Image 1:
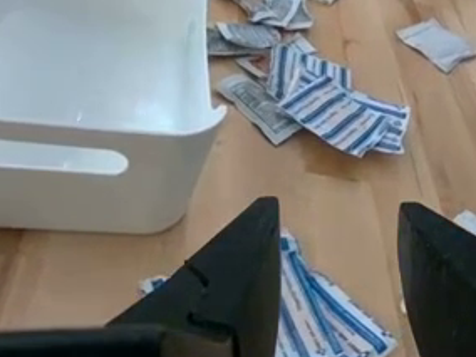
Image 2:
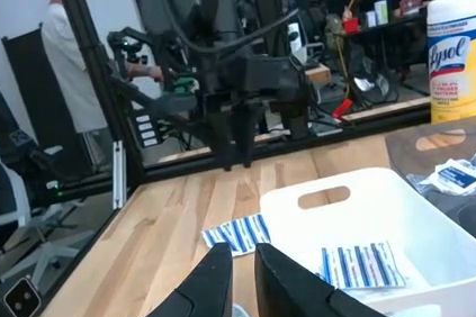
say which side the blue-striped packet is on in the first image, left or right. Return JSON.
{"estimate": "right"}

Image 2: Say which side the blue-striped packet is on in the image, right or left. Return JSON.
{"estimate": "right"}

